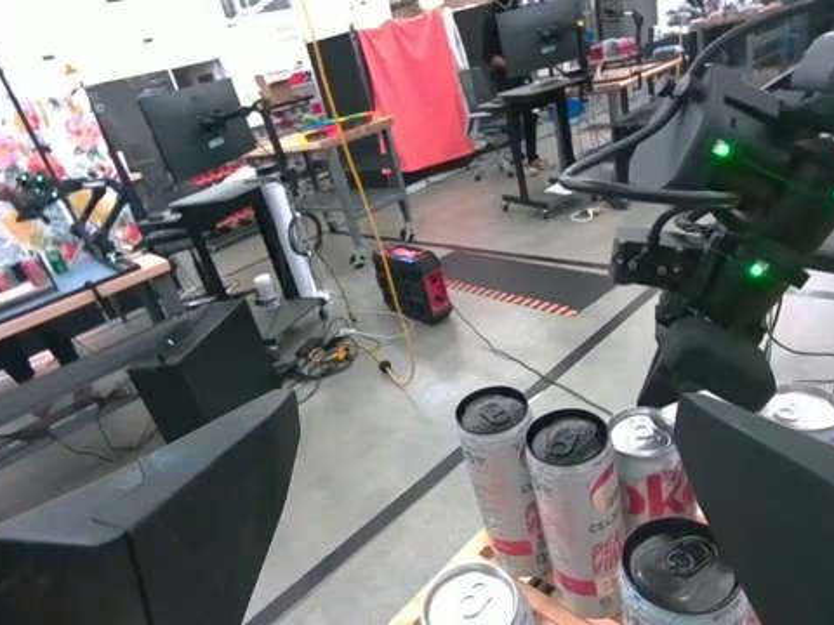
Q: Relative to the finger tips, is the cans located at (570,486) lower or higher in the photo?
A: In the photo, the cans located at (570,486) appears lower than the finger tips.
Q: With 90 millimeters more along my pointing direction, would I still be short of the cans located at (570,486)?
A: yes
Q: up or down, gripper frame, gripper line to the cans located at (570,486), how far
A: Move 164 millimeters down.
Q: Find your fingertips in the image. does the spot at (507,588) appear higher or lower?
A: In the image, the spot at (507,588) appears lower than the fingertips.
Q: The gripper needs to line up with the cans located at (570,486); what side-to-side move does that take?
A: 72 millimeters right or so.
